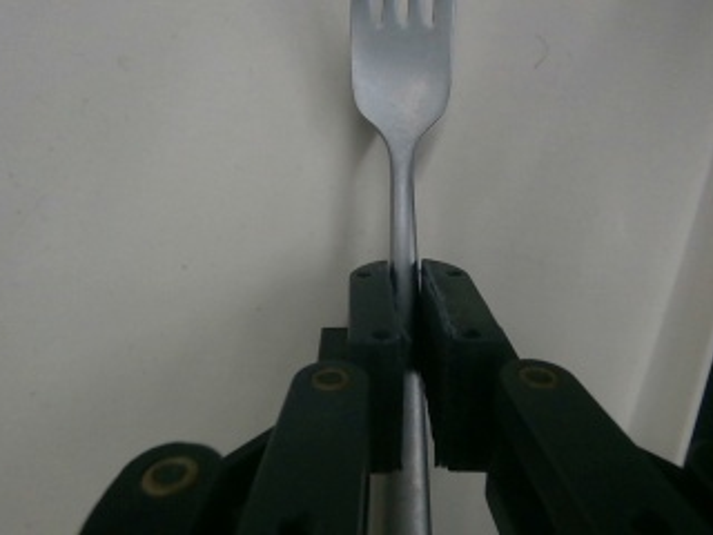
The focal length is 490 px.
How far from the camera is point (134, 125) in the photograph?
0.111 metres

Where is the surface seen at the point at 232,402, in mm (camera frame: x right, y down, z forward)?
(-28, 31, 110)

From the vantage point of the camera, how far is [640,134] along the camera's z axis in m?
0.155

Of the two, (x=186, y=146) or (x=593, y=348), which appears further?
(x=593, y=348)

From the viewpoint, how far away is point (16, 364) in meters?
0.099

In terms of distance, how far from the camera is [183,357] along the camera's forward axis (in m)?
0.109

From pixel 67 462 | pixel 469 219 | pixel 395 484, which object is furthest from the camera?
pixel 469 219

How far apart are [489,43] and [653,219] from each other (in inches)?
3.00

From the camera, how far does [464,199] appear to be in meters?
0.134

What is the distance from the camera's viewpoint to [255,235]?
116 millimetres

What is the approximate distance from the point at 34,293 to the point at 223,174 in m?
0.047

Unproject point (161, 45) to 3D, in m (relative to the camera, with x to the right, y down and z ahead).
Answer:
(-0.046, -0.053, 0.115)

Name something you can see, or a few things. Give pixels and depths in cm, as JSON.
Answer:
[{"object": "fork", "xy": [404, 67], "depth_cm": 10.1}]

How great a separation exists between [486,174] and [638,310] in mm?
64

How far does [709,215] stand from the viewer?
154 mm

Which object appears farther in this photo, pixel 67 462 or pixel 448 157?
pixel 448 157

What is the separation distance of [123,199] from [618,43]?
158mm

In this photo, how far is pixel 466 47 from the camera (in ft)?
0.458
